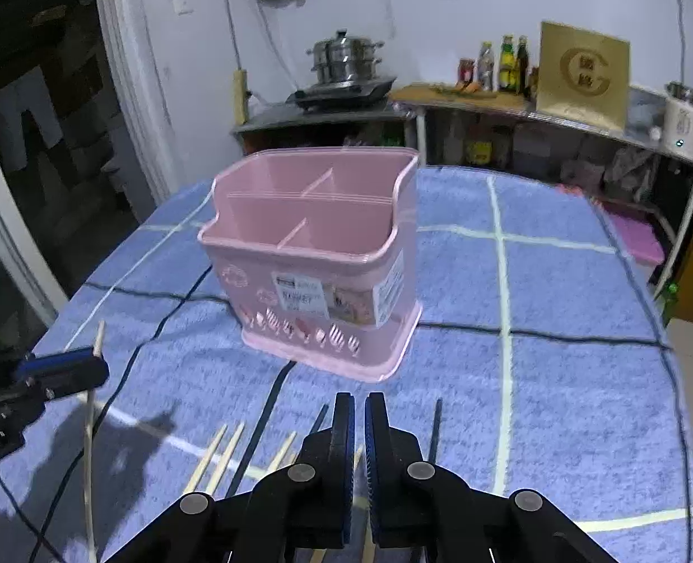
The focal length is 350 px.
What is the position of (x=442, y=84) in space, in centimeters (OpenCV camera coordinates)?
(38.1, -82.1, 121.3)

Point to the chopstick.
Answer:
(88, 457)

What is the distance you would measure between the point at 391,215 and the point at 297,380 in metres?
0.141

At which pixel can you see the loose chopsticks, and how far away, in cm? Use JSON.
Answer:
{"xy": [224, 457], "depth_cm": 21.1}

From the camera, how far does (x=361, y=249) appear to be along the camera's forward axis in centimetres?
23.6

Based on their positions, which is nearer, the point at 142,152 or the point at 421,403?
the point at 421,403

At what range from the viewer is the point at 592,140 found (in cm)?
105.9

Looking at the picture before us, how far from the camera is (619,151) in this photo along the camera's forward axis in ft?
3.089

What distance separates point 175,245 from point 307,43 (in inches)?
55.98

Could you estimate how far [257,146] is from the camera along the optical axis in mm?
1380

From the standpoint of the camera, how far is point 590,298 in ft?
0.899

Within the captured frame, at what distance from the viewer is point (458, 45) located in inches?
45.07

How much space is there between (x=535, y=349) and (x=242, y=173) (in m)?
0.280

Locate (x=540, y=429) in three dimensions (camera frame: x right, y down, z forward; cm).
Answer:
(13.1, 9.7, 19.0)

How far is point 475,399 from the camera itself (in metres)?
0.219

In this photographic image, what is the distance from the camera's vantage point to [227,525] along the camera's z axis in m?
0.060

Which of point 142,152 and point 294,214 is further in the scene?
point 142,152

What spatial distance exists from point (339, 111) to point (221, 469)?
115.7 cm

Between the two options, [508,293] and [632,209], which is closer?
[508,293]
